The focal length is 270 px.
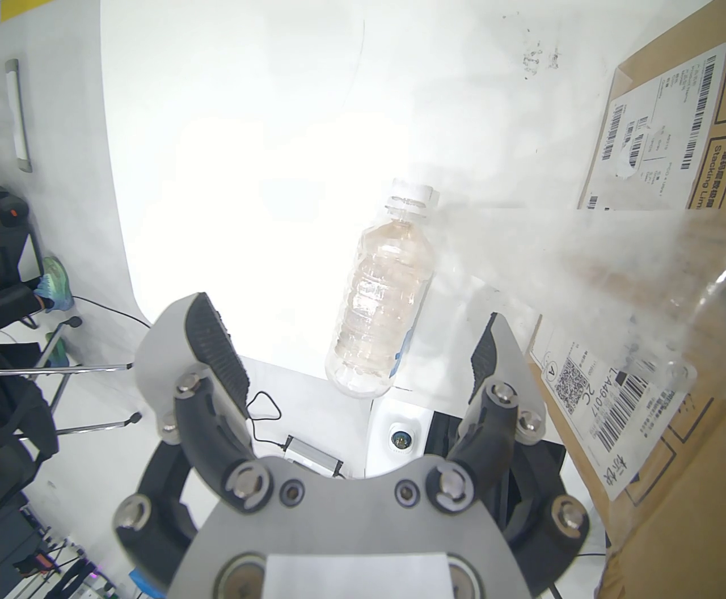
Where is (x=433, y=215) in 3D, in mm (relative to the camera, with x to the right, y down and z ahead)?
(67, -72, 226)

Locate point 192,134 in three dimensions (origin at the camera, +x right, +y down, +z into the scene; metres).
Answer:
(-0.156, -0.163, 0.253)

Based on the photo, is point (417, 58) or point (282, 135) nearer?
point (417, 58)

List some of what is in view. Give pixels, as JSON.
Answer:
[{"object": "clear bottle", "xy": [385, 295]}]

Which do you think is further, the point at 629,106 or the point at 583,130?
the point at 583,130

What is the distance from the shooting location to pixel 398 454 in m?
0.649

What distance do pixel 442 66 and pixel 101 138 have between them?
1.372 meters

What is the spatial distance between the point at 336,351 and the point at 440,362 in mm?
113

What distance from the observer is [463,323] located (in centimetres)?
25.3

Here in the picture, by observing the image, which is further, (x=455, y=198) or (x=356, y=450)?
(x=356, y=450)

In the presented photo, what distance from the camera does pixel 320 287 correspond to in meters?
0.278

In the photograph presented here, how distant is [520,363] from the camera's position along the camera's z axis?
0.100 metres

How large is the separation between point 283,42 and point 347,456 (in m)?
1.391

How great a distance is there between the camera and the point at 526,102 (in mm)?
181

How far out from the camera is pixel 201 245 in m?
0.298

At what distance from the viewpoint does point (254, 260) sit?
28.7 cm

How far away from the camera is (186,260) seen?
310 mm

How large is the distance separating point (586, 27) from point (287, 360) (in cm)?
38.4
